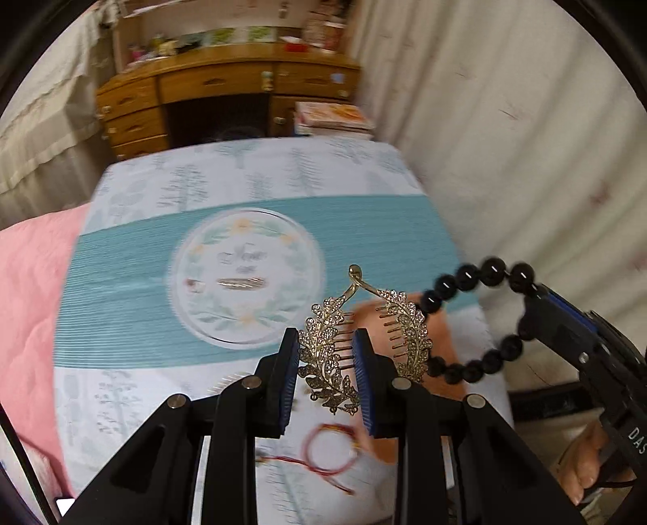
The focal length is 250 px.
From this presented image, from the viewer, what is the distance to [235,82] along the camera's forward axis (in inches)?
28.82

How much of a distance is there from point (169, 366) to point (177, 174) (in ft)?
1.088

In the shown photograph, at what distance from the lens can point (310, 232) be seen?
35.1 cm

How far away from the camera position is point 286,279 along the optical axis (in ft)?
1.017

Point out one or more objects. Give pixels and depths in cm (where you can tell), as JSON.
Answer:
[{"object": "ring", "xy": [196, 286]}, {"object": "gold leaf hair comb", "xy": [330, 355], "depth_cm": 12.4}, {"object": "tablecloth", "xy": [121, 283], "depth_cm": 26.2}, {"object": "red string bracelet", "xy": [330, 448]}, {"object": "pearl hairpin", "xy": [243, 283], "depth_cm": 29.7}]

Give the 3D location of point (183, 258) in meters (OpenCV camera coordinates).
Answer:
(-0.187, -0.021, 0.298)

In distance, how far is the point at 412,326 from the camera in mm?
126

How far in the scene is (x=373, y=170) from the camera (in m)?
0.450

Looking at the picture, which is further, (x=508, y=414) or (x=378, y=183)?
(x=378, y=183)

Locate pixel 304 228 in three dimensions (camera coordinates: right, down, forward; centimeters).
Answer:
(-2.5, -6.6, 35.3)

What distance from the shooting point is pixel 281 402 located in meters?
0.074

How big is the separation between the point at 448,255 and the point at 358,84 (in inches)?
35.36

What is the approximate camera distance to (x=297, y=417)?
23.2 cm

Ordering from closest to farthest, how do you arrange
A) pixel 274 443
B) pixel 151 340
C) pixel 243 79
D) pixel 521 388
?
1. pixel 274 443
2. pixel 151 340
3. pixel 521 388
4. pixel 243 79

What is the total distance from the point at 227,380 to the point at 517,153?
561mm

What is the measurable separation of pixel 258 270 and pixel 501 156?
0.462m

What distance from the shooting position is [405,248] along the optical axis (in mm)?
367

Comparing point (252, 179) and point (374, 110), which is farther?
point (374, 110)
